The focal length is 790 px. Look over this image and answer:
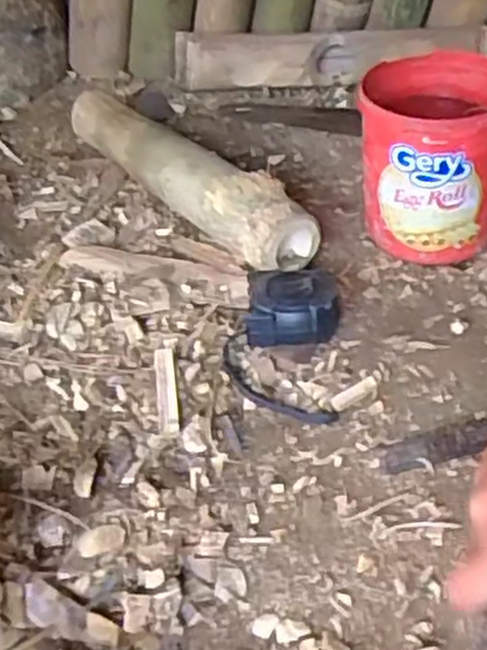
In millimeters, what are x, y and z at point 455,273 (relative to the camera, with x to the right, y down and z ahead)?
(201, -49, 742)

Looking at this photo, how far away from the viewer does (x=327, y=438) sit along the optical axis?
24.00 inches

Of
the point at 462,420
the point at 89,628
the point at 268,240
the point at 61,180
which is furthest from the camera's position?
the point at 61,180

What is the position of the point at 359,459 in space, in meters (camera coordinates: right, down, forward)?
(0.086, 0.100, 0.594)

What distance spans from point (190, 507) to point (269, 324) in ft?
0.532

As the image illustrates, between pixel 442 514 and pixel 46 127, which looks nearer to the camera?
pixel 442 514

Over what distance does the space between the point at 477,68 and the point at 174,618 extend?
54.6cm

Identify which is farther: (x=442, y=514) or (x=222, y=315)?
(x=222, y=315)

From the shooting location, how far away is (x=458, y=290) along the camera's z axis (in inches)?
28.53

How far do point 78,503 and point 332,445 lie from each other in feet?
0.630

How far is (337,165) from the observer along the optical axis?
88.2 centimetres

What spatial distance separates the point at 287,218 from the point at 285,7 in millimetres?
408

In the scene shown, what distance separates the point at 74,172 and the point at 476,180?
44.8 cm

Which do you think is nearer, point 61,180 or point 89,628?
point 89,628

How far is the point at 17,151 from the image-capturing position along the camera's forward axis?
0.923 metres

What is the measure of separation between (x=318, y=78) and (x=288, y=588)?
665 mm

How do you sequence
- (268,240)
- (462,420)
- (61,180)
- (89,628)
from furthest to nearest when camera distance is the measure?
(61,180), (268,240), (462,420), (89,628)

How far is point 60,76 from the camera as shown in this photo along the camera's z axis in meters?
1.034

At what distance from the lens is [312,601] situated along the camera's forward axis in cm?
52.0

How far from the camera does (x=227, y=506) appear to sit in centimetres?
57.1

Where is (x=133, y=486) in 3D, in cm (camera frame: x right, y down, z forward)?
(-8.0, 11.7, 58.8)

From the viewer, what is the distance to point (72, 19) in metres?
0.984

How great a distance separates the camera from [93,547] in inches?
21.86
